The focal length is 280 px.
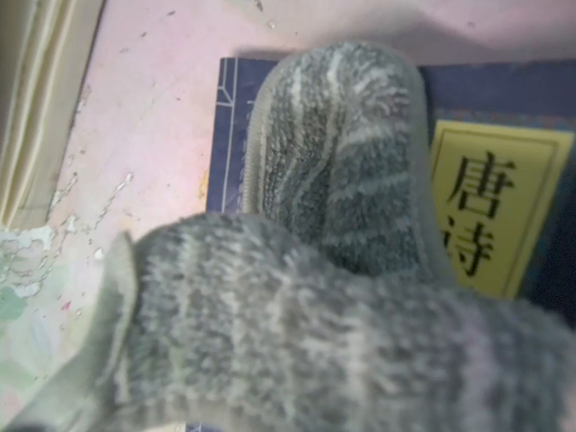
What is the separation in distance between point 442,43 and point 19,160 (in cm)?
20.2

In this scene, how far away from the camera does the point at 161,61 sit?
0.138 m

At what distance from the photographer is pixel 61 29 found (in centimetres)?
14.3

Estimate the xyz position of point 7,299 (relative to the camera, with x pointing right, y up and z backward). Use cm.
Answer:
(-19.2, -5.4, -21.0)

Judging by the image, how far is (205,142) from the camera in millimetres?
135

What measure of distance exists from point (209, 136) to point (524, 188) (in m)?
0.122

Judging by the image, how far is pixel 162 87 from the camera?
140 mm

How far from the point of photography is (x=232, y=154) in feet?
0.397

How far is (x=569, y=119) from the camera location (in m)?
0.075

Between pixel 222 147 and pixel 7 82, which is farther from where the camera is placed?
pixel 7 82

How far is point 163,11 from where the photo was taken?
0.134 meters

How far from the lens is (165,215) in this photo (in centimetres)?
14.9

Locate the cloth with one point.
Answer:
[345,270]

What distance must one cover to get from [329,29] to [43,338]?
24.7cm

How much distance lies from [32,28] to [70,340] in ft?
0.537

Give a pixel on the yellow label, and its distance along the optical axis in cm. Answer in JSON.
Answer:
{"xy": [491, 201], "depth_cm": 8.0}

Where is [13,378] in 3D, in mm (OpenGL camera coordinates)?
(-201, -111, -222)

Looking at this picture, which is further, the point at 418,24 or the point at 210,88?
the point at 210,88

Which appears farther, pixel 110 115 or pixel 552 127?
pixel 110 115
